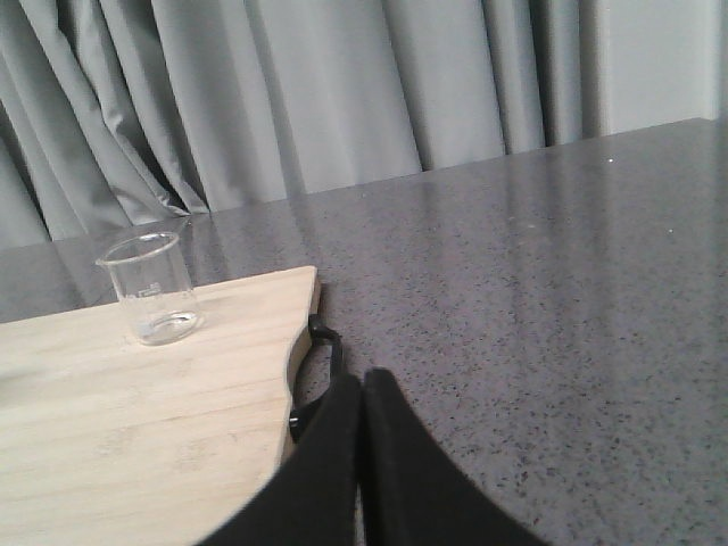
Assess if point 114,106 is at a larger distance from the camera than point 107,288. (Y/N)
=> Y.
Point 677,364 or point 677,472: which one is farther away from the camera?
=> Point 677,364.
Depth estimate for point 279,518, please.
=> Around 67 mm.
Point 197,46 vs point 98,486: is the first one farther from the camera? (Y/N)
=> Y.
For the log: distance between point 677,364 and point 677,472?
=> Around 72 mm.
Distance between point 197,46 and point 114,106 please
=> Around 126 mm.
